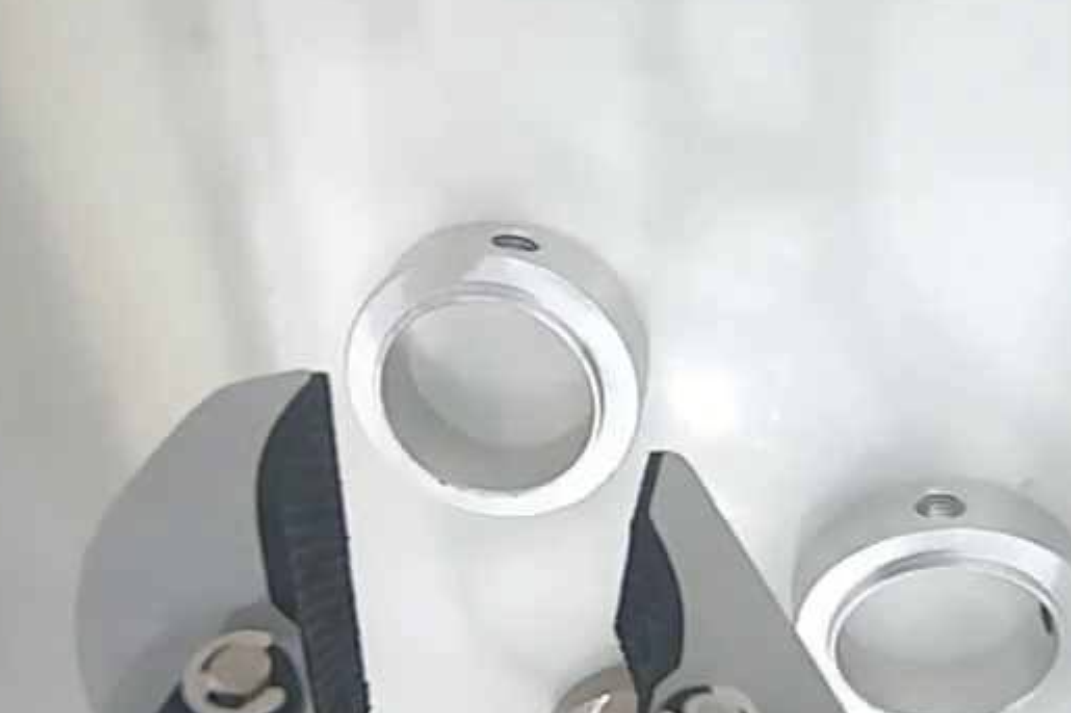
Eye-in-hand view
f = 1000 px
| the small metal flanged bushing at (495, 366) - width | 0.05 m |
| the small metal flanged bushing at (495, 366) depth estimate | 0.17 m |
